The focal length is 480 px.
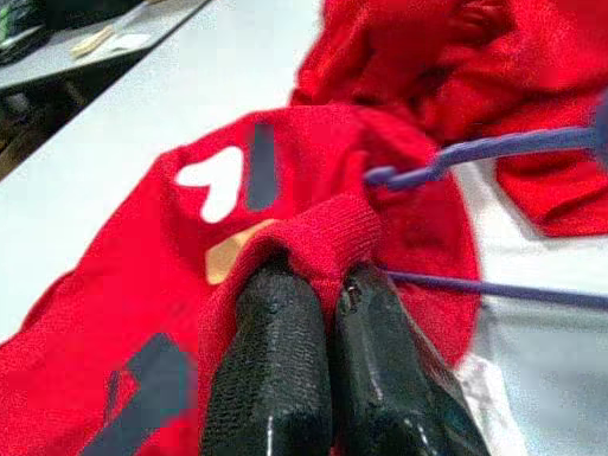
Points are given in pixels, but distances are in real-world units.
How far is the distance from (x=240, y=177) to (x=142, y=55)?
0.71 m

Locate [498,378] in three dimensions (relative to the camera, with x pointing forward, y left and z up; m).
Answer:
(0.197, -0.078, -0.061)

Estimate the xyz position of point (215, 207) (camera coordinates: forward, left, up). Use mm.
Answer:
(290, 54, 12)

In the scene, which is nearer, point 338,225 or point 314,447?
point 314,447

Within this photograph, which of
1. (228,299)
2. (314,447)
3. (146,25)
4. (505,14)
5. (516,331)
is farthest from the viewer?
(146,25)

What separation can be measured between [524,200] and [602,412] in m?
0.12

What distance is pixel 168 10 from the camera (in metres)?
1.05

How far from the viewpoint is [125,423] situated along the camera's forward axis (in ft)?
0.74

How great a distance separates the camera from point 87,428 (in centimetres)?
23.7

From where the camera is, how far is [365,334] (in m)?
0.07

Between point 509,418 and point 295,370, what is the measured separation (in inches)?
6.13

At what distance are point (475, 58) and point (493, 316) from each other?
176 mm

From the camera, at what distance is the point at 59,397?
0.853 ft

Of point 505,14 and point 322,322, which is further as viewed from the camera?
point 505,14

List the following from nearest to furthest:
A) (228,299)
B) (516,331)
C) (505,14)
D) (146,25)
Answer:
(228,299), (516,331), (505,14), (146,25)

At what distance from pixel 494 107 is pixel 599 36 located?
0.200 feet

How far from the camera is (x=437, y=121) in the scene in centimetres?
32.7

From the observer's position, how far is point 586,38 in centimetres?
27.3

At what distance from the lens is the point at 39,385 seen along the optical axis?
270 millimetres

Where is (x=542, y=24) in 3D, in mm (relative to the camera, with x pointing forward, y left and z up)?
(289, -139, 119)

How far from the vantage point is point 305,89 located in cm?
43.7

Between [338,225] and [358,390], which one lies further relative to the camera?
[338,225]
